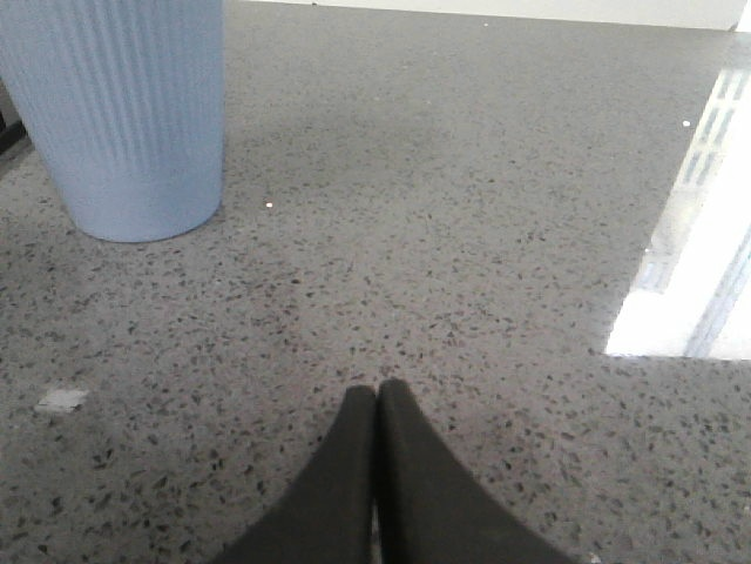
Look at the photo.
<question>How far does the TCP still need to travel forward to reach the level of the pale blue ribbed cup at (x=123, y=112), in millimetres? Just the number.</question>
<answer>84</answer>
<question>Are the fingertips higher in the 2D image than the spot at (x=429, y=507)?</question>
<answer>yes</answer>
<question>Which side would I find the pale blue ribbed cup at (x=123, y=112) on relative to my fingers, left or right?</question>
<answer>left</answer>
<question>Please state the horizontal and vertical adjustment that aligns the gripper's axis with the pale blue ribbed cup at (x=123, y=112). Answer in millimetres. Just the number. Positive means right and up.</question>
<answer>[-77, 54]</answer>
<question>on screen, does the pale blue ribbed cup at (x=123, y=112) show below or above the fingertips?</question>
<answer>above</answer>
